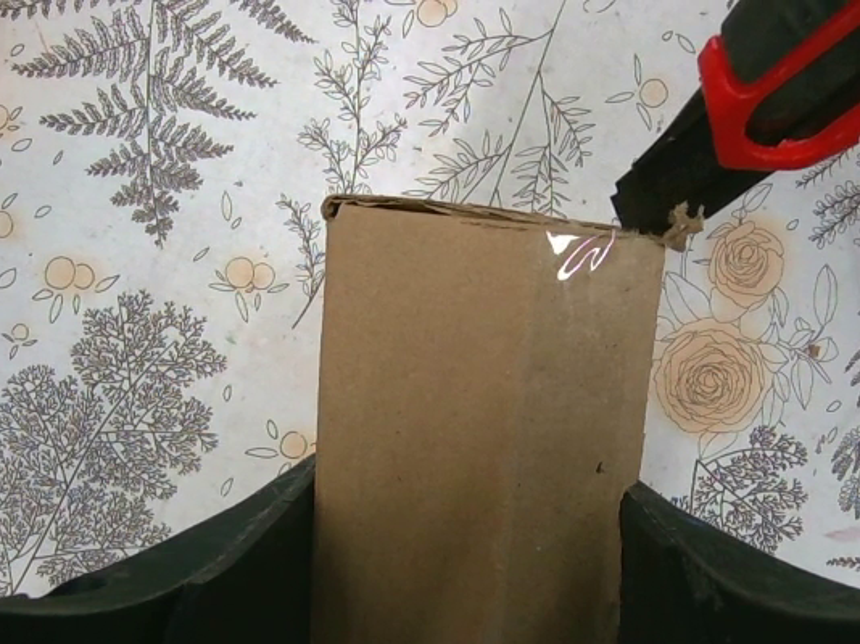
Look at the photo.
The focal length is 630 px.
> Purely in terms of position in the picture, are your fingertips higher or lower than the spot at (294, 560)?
higher
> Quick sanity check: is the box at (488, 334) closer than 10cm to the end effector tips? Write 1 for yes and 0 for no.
1
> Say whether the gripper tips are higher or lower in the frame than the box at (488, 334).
lower
